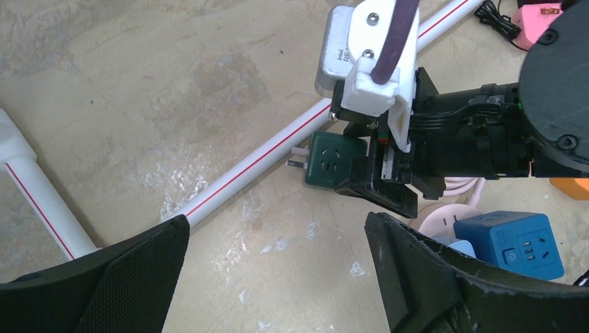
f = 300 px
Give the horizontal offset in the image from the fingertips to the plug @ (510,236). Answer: Right 19.9 cm
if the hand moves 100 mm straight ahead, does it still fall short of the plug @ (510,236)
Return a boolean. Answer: False
